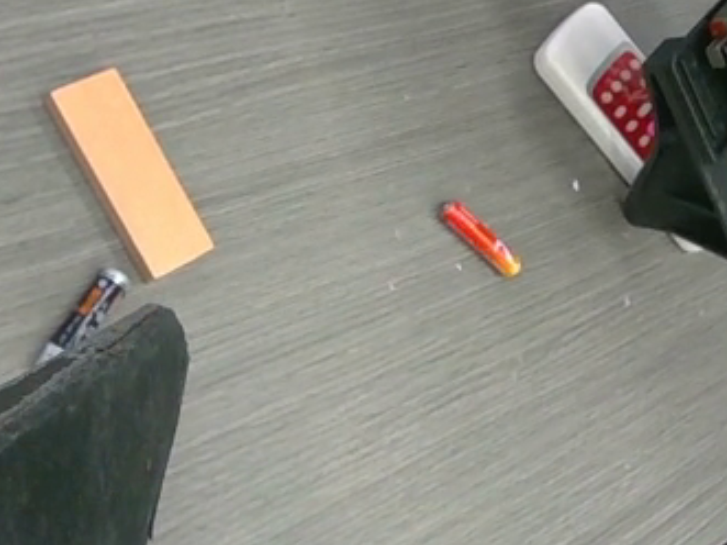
The range from the camera to pixel (x=34, y=20) is thirty-six centimetres.
The range from the camera to pixel (x=688, y=442) is forty-six centimetres.
The range from the camera to pixel (x=594, y=352) is forty-four centimetres.
The range from the camera to pixel (x=53, y=227) is thirty-five centimetres.
The range from the camera to pixel (x=163, y=34) is thirty-eight centimetres.
The range from the camera to pixel (x=602, y=201) is forty-six centimetres.
